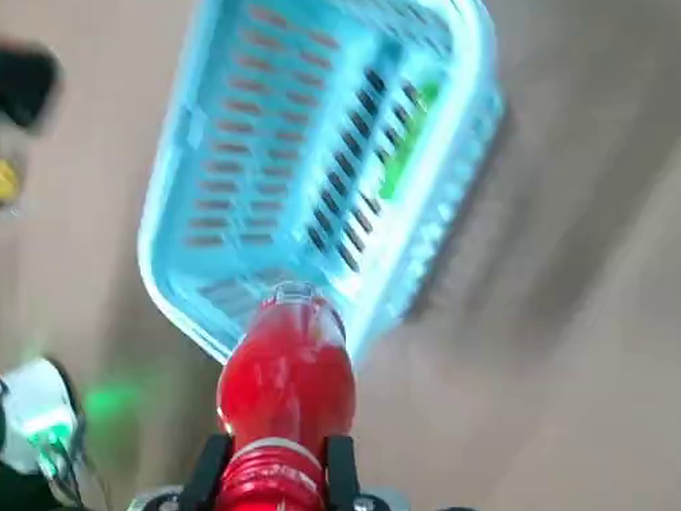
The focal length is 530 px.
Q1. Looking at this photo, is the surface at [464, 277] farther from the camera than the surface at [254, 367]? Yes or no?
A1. Yes.

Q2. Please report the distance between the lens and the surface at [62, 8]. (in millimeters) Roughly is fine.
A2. Approximately 792 mm.

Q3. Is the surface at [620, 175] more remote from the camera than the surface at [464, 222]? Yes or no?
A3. No.

